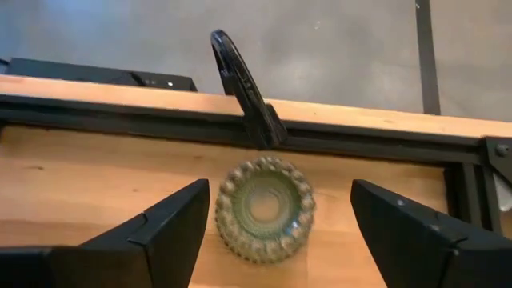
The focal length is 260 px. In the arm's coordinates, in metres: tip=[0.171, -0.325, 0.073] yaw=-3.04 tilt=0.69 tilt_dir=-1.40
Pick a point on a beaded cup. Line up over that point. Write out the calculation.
Beaded cup: pixel (266, 209)
Where the gripper would land: (281, 207)
Offset right in the picture ≈ -0.011 m
Offset up in the picture ≈ -0.002 m
Picture right, in the arm's axes = (cos(yaw), sin(yaw)) = (cos(-3.04), sin(-3.04)) = (-0.995, -0.101)
Picture up, in the arm's axes = (-sin(yaw), cos(yaw)) = (0.101, -0.995)
Move = offset right · picture right + offset up · picture up = -0.011 · (-0.995, -0.101) + (-0.002) · (0.101, -0.995) = (0.011, 0.003) m
Target = tip + move = (0.171, -0.325) + (0.011, 0.003) = (0.182, -0.322) m
Length of the move = √(0.011² + 0.003²) = 0.011 m
Lined up before moving (within 0.02 m)? 0.011 < 0.02, so yes
